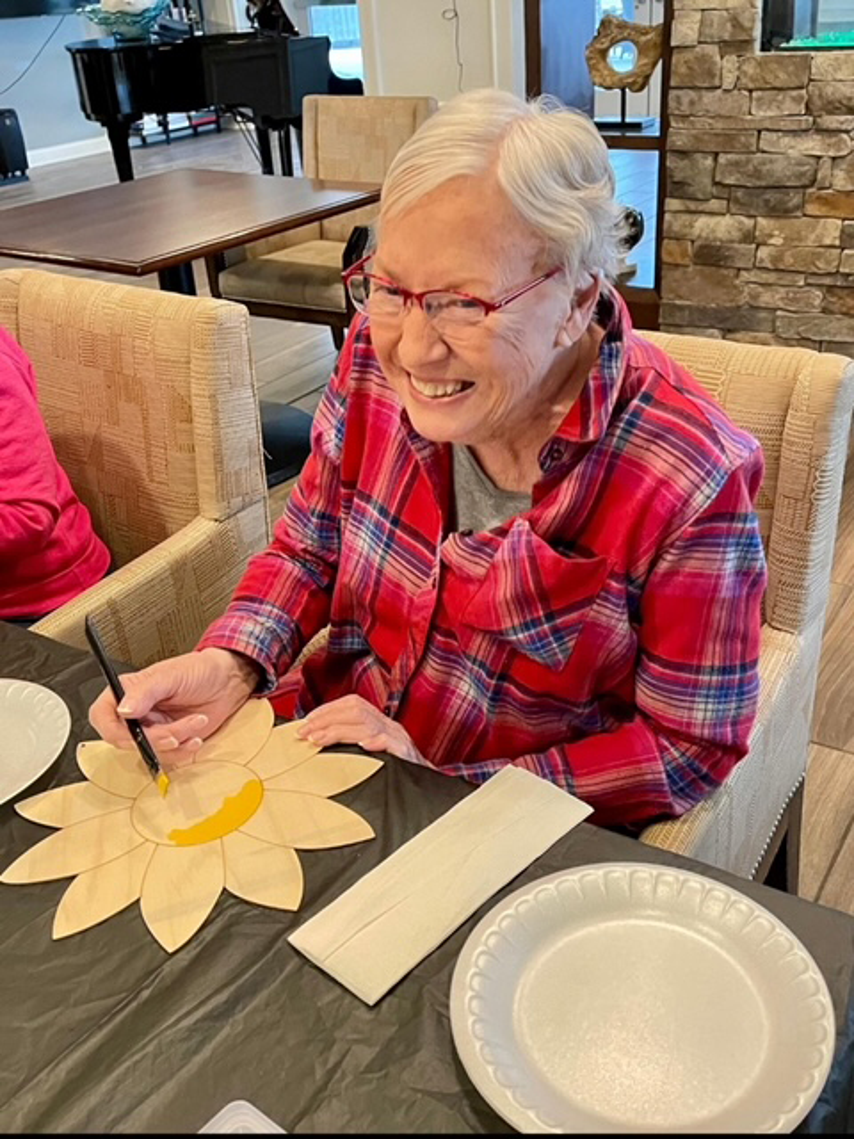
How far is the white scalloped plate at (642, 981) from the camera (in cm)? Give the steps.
Edge pixels: (449, 998), (831, 998)
Actual size ≈ 24.7 cm
Size in the image = 831 − 449 = 382 px
Focal length ≈ 1080 px
Depth = focal length × actual size ÷ size in the image = 1080 × 24.7 ÷ 382 = 69.8 cm
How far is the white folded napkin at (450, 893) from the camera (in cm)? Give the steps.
Edge pixels: (324, 973), (546, 780)
Actual size ≈ 22.1 cm
Size in the image = √((546 − 324)² + (973 − 780)²) = 294 px
Depth = focal length × actual size ÷ size in the image = 1080 × 22.1 ÷ 294 = 81.2 cm
